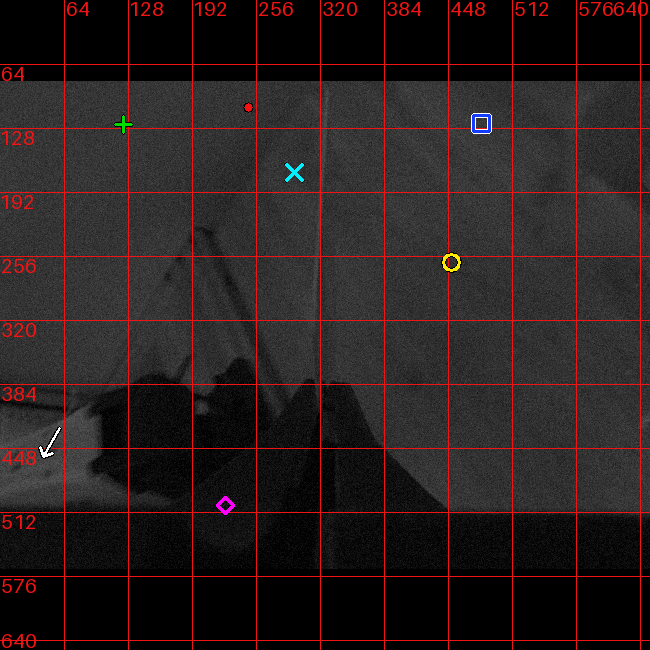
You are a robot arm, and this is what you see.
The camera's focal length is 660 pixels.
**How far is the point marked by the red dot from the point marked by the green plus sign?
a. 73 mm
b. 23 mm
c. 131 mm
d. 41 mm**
c

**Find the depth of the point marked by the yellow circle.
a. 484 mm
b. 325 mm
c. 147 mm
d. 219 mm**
a

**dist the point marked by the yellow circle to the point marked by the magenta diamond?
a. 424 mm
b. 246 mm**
a

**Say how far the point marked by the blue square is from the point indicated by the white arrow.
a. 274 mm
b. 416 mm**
b

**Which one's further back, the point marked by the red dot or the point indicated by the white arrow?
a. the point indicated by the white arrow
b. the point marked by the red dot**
b

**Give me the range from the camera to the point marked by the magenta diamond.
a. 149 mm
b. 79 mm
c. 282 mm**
b

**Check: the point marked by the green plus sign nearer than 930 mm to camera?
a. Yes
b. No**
a

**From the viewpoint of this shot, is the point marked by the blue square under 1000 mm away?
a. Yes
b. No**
a

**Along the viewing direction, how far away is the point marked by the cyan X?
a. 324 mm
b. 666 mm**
b

